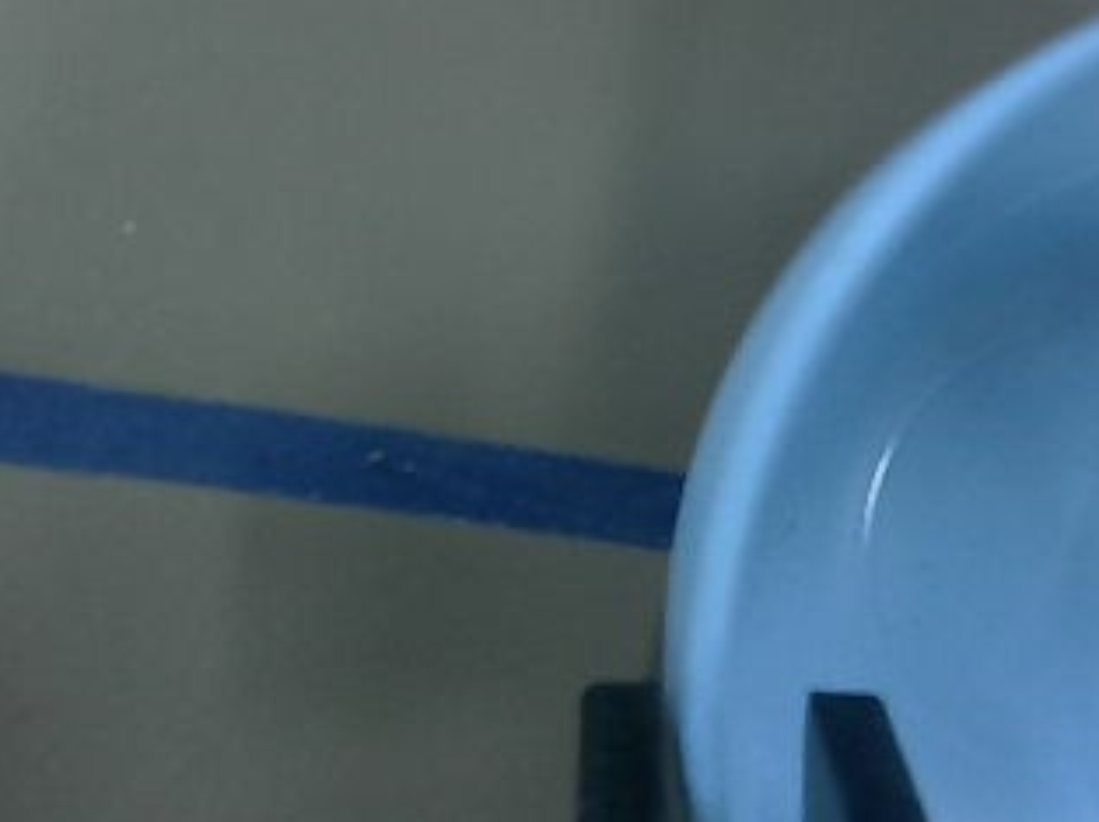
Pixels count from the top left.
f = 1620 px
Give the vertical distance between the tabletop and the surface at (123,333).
Measured up from the tabletop, the surface at (123,333) is at 0.0 inches.

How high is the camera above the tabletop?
The lens's height over the tabletop is 8.1 inches.

